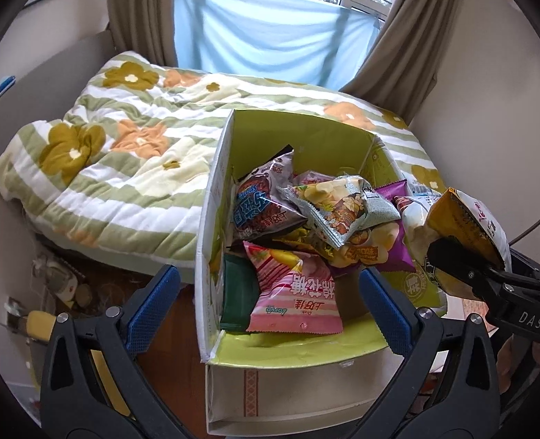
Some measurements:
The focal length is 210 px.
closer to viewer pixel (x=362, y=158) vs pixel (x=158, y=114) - pixel (x=362, y=158)
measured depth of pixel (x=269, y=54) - 1.037 meters
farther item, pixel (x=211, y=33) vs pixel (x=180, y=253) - pixel (x=211, y=33)
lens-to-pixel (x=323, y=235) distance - 0.205 meters
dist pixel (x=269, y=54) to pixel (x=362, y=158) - 1.173 meters
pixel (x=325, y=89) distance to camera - 1.031 meters
